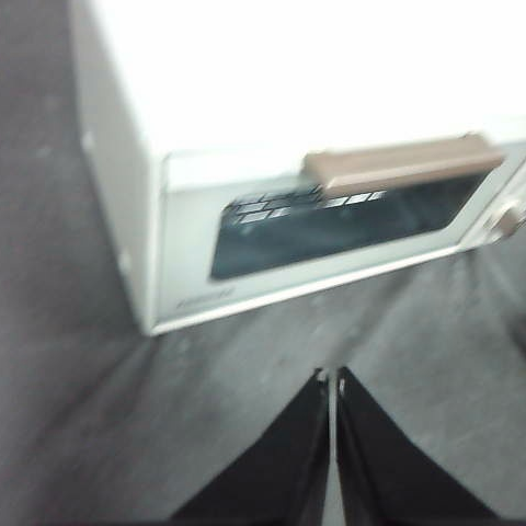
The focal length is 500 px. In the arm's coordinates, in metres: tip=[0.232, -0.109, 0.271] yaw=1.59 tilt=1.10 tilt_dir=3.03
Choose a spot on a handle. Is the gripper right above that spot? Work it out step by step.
Handle: pixel (397, 167)
Going straight down, the gripper lands: below the image
Error right in the image ≈ 0.050 m
Error up in the image ≈ 0.162 m
Image right, in the arm's axes = (cos(yaw), sin(yaw)) = (cos(1.59), sin(1.59)) = (-0.019, 1.000)
Image up, in the arm's axes = (-sin(yaw), cos(yaw)) = (-1.000, -0.019)
Move = error right × image right + error up × image up = 0.050 × (-0.019, 1.000) + 0.162 × (-1.000, -0.019) = (-0.163, 0.047) m
Target = tip + move = (0.232, -0.109) + (-0.163, 0.047) = (0.069, -0.062) m
Distance to move = √((-0.163)² + 0.047²) = 0.170 m
Lined up (within 0.02 m)? 0.170 ≥ 0.02, so no
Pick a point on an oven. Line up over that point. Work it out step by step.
Oven: pixel (336, 66)
Going straight down, the gripper lands: below the image
Error right in the image ≈ 0.009 m
Error up in the image ≈ 0.220 m
Image right, in the arm's axes = (cos(yaw), sin(yaw)) = (cos(1.59), sin(1.59)) = (-0.019, 1.000)
Image up, in the arm's axes = (-sin(yaw), cos(yaw)) = (-1.000, -0.019)
Move = error right × image right + error up × image up = 0.009 × (-0.019, 1.000) + 0.220 × (-1.000, -0.019) = (-0.220, 0.005) m
Target = tip + move = (0.232, -0.109) + (-0.220, 0.005) = (0.012, -0.104) m
Distance to move = √((-0.220)² + 0.005²) = 0.220 m
Lined up already (within 0.02 m)? 0.220 ≥ 0.02, so no
